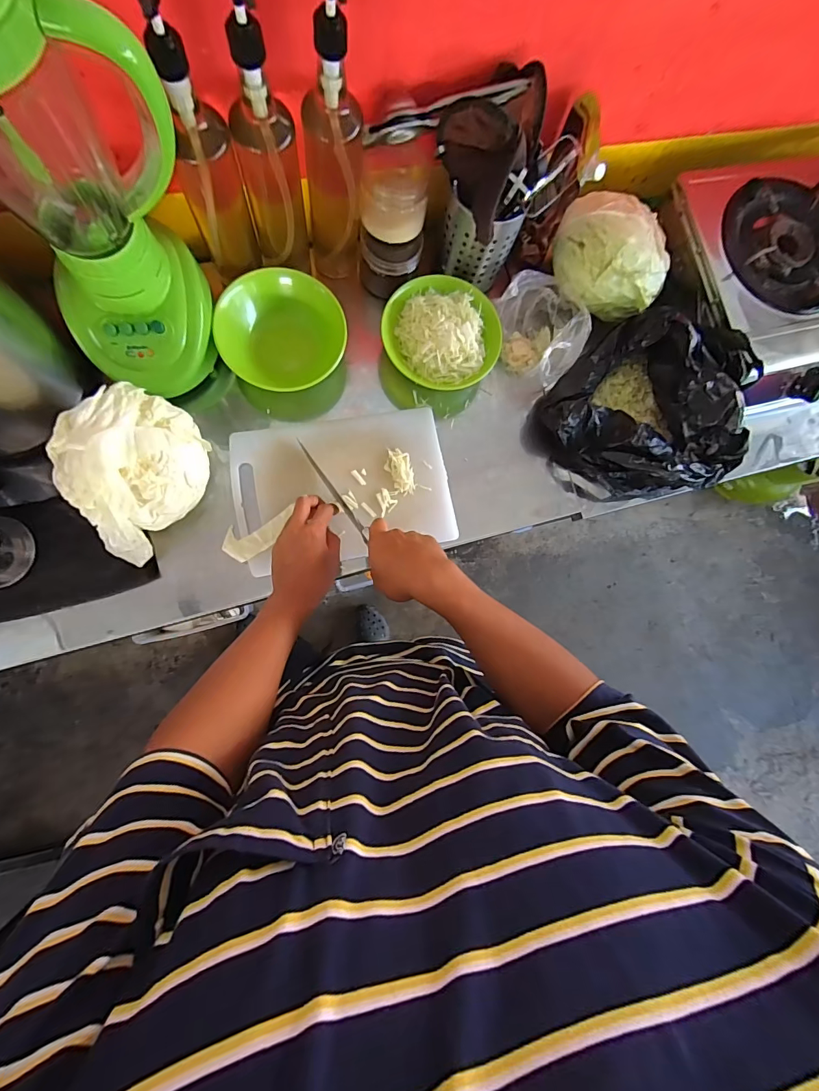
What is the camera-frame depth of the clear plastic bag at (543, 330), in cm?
63.0
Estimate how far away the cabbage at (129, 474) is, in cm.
52.9
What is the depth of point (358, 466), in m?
0.61
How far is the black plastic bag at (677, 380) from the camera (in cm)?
63.8
